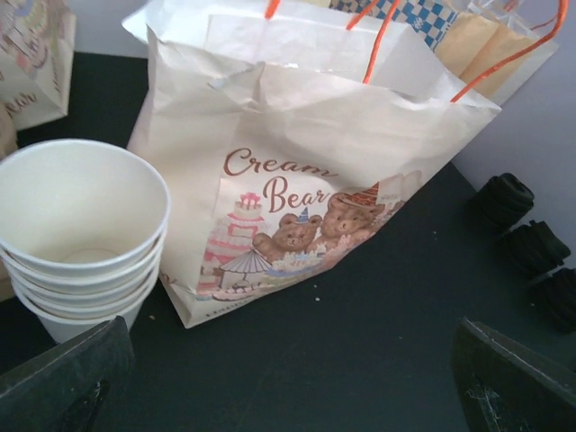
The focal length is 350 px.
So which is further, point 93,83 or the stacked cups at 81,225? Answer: Point 93,83
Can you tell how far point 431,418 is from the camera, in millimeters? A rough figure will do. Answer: 390 millimeters
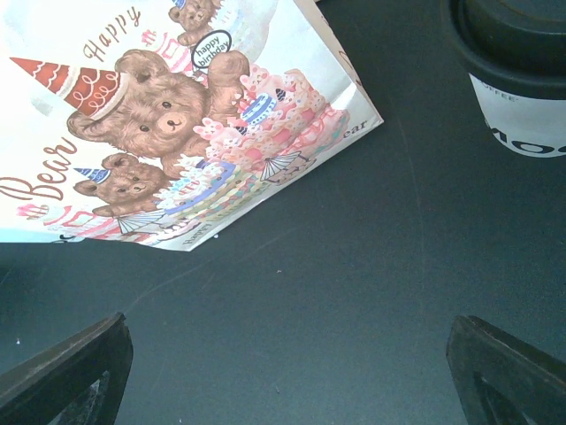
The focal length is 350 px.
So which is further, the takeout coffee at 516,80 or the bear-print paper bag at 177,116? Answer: The bear-print paper bag
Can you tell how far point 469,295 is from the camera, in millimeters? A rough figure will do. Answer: 207 millimeters
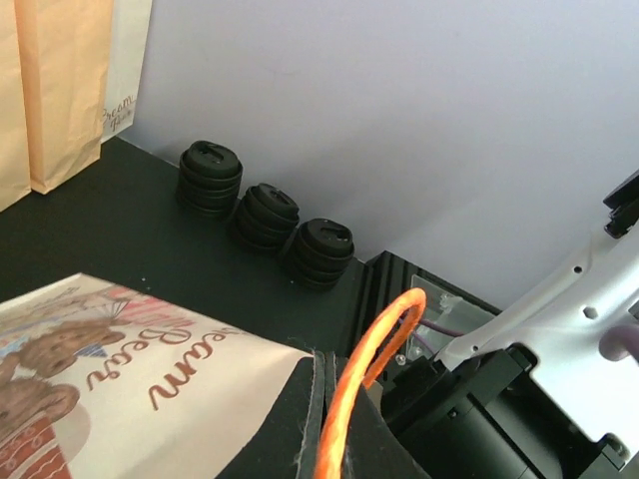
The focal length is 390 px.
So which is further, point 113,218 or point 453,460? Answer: Point 113,218
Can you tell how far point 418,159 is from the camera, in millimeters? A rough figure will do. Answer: 600 millimeters
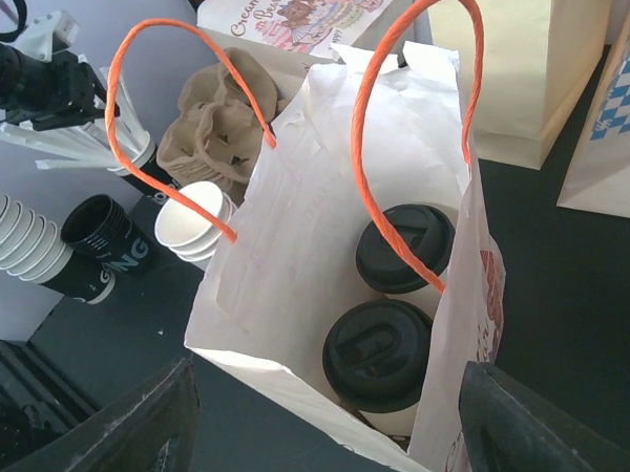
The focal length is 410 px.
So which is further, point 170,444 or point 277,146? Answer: Point 277,146
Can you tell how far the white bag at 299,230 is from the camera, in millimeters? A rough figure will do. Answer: 301 millimeters
